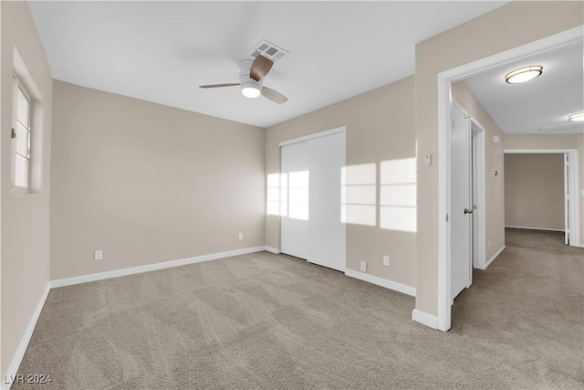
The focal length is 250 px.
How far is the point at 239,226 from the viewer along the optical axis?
498 centimetres

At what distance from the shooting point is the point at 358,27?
7.18 feet

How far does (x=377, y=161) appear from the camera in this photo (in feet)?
11.2

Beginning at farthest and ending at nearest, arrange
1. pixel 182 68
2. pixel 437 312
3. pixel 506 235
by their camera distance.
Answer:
pixel 506 235 → pixel 182 68 → pixel 437 312

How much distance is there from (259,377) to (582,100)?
5.76m

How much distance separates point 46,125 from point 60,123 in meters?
0.39

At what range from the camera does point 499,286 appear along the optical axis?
3250mm

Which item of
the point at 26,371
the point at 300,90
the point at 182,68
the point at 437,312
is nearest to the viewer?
the point at 26,371

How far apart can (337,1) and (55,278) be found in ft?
14.2

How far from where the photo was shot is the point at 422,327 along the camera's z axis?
2270 millimetres

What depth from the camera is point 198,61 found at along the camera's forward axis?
2.74 meters

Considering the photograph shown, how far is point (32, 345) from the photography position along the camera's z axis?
1982mm

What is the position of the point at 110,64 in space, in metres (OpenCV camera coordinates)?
(-2.01, -1.44, 2.79)

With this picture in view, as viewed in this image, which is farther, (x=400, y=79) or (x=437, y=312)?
(x=400, y=79)

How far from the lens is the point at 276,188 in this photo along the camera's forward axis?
17.0 ft

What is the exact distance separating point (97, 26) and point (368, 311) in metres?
3.62

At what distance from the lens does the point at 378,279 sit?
3.34m

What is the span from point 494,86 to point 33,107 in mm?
5405

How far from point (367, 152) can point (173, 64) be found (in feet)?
8.60

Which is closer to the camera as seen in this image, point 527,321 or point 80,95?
point 527,321

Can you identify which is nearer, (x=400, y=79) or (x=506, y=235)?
(x=400, y=79)

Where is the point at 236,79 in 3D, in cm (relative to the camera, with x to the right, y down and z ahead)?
(-69, -144, 316)

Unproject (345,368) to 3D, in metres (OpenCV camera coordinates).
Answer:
(0.37, 1.20, 1.75)
